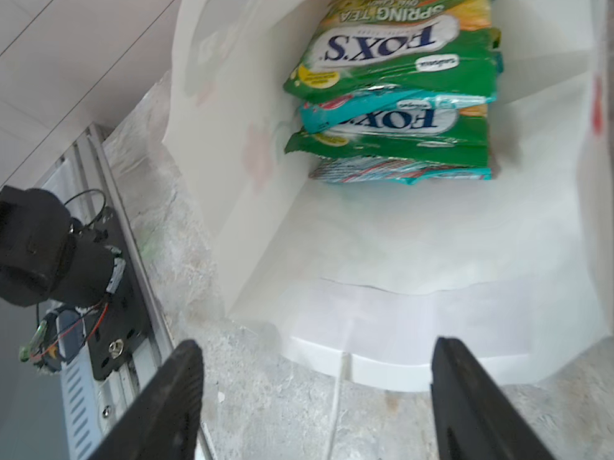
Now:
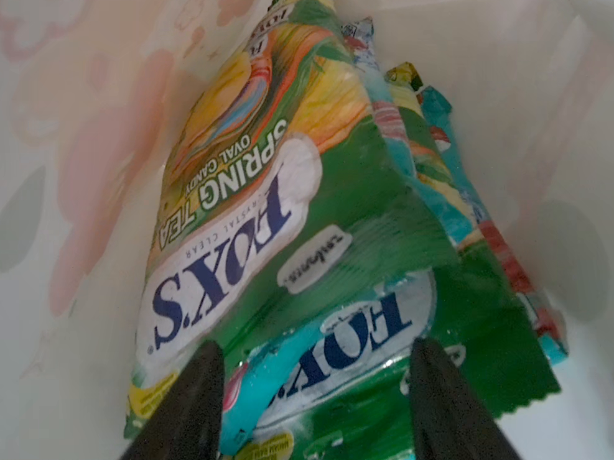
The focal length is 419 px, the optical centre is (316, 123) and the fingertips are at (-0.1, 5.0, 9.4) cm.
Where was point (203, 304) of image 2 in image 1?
[359, 55]
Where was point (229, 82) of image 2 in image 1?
out of view
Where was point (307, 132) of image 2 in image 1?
[457, 17]
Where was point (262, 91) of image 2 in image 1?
out of view
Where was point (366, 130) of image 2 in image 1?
[484, 33]
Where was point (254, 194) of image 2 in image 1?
[409, 27]
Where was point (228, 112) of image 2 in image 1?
out of view
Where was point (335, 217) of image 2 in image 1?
[457, 52]
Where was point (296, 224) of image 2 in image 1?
[435, 47]
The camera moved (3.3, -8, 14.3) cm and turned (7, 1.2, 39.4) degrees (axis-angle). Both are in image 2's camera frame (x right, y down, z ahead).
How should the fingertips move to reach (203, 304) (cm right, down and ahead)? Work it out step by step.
Match in image 1: (359, 55)
Lens distortion: small, but non-square pixels can throw off triangulation
Depth ≈ 14.8 cm
Right of the camera ≈ -4.0 cm
Down from the camera ≈ 5.9 cm
From the fingertips = (right, down, depth) − fingertips = (-4.0, 5.9, 14.8) − (-0.1, 5.0, 9.4) = (-3.9, 0.9, 5.4) cm
Would closing now pinch that exact spot? no
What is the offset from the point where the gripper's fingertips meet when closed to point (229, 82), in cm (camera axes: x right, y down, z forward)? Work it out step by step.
Match in image 1: out of view, so can't triangulate
Depth ≈ 18.8 cm
Right of the camera = (x − centre x) × depth / focal length = (229 − 316) × 18.8 / 419 = -3.9 cm
Down from the camera = (y − centre y) × depth / focal length = (82 − 123) × 18.8 / 419 = -1.8 cm
From the fingertips = (right, down, depth) − fingertips = (-3.9, -1.8, 18.8) − (-0.1, 5.0, 9.4) = (-3.8, -6.8, 9.4) cm
Would closing now pinch that exact spot? no
